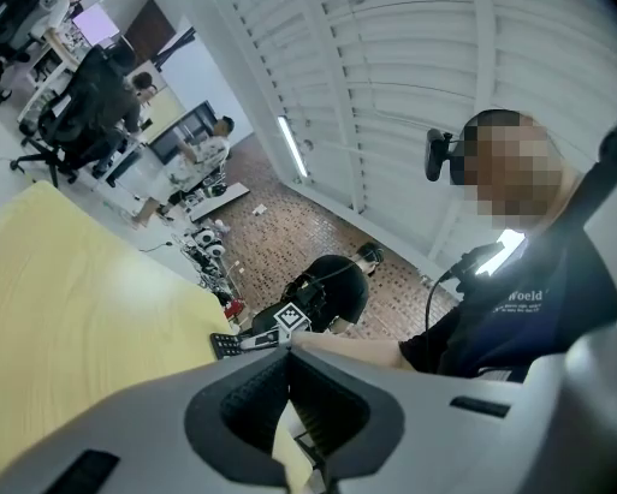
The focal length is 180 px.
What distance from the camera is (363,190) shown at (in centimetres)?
305.8

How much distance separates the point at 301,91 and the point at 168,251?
297.3 centimetres

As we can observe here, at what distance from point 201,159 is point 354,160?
80.37 inches

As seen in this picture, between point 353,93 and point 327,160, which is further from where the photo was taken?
point 327,160

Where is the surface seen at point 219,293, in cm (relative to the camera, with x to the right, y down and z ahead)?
(-119.5, 63.5, 221.6)

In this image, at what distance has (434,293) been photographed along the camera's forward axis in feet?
7.22

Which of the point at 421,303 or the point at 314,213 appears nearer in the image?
the point at 421,303

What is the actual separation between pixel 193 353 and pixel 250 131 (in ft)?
31.35

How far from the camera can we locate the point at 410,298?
2268 millimetres

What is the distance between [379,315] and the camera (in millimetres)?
2263

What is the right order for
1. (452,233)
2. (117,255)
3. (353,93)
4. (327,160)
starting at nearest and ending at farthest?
(117,255), (353,93), (452,233), (327,160)

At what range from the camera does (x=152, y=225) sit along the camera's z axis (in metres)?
1.91

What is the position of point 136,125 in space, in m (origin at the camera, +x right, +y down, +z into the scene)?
(-1.429, -1.091, 0.993)

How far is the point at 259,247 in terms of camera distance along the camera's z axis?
3526 millimetres

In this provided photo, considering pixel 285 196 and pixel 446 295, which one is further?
pixel 285 196

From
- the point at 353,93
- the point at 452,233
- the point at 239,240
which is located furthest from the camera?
the point at 239,240

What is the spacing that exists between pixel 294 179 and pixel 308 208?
1.17 meters

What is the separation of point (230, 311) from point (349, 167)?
8.352ft

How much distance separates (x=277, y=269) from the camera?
10.198ft

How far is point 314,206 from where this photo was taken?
147.84 inches

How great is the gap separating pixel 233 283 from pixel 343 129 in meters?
3.06

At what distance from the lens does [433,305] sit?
6.962 feet

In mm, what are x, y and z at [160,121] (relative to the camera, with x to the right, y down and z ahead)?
(-3678, -3341, 3267)
